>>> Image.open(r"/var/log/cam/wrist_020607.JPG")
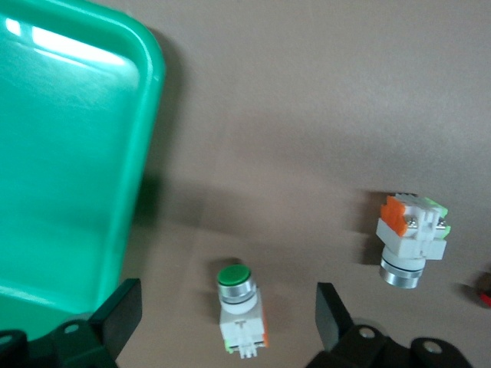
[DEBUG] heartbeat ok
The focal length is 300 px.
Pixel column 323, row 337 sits one hundred thirty-five millimetres from the camera.
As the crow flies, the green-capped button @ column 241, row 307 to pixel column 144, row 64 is one hundred seventy-two millimetres.
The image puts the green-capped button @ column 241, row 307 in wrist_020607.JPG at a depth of two hundred fourteen millimetres.
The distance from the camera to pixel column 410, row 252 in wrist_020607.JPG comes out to one hundred ninety-three millimetres.
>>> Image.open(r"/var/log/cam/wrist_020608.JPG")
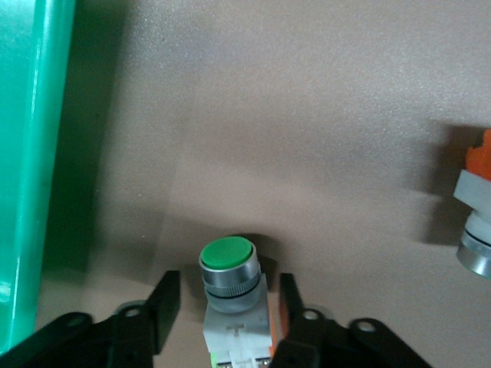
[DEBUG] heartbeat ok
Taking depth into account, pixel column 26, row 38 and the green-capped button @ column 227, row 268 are one hundred twenty-nine millimetres apart.
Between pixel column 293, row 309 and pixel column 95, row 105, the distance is one hundred twenty-four millimetres.
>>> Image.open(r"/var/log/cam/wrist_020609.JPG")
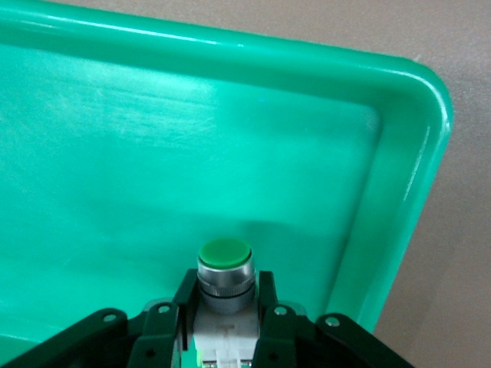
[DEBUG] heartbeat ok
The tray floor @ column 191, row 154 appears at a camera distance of one hundred sixty-seven millimetres.
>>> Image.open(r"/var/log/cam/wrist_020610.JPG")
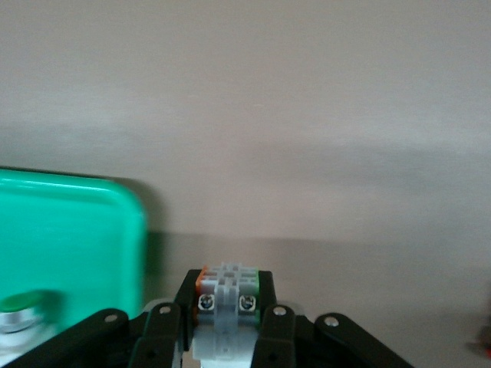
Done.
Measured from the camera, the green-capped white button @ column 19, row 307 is two hundred nine millimetres away.
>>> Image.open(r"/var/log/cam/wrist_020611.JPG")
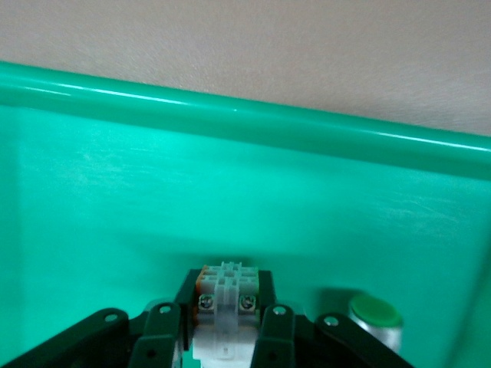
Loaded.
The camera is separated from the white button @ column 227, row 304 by one hundred twenty-eight millimetres.
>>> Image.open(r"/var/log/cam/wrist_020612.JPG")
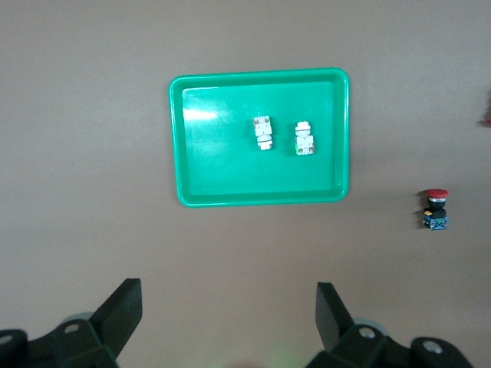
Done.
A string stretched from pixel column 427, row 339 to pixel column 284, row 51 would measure five hundred fifty-four millimetres.
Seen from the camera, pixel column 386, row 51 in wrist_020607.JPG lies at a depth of one hundred eighty-eight millimetres.
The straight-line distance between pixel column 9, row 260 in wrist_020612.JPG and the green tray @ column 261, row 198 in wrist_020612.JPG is five hundred sixty-nine millimetres.
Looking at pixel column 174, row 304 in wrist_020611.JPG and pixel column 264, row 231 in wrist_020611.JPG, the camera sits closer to pixel column 174, row 304 in wrist_020611.JPG.
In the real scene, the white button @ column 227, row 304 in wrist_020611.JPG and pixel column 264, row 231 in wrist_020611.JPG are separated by fifty-three millimetres, point to point.
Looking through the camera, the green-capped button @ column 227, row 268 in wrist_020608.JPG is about one hundred thirty-two millimetres away.
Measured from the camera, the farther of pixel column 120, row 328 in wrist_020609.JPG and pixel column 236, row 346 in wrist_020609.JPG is pixel column 236, row 346 in wrist_020609.JPG.
